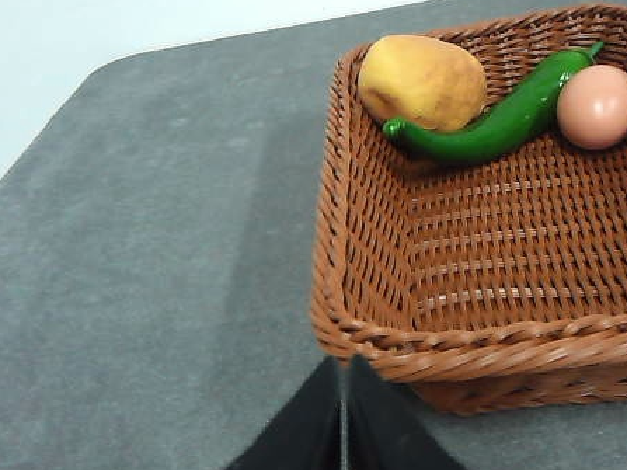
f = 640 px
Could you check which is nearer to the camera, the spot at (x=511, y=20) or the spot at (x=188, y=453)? the spot at (x=188, y=453)
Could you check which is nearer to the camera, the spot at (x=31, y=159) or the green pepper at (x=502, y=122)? the green pepper at (x=502, y=122)
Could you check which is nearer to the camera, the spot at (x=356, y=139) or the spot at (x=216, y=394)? the spot at (x=216, y=394)
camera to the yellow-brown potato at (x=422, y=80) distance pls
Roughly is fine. 340 mm
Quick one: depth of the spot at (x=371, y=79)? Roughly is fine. 347 mm
